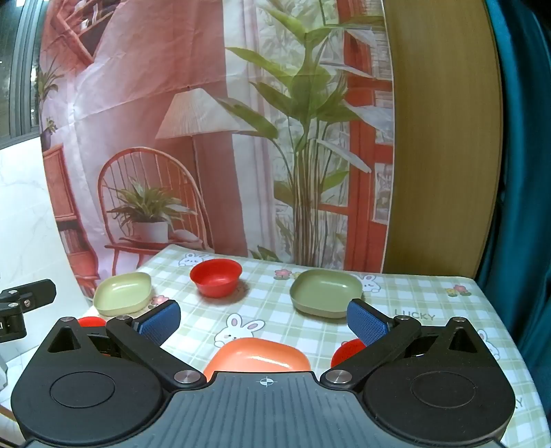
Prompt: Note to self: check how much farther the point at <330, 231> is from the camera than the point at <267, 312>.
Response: Estimated 15.5 centimeters.

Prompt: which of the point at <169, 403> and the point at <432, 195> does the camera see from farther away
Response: It would be the point at <432, 195>.

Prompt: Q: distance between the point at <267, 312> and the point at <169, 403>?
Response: About 47.5 centimeters apart.

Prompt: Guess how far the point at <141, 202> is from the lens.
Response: I'd estimate 76.7 centimeters.

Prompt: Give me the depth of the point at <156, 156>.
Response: 67.1 centimeters.

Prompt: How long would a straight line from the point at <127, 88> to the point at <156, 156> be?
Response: Estimated: 24.0 centimeters.

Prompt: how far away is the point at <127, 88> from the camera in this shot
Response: Approximately 58.0 centimeters.

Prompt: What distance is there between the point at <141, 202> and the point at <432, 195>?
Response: 85.6 centimeters

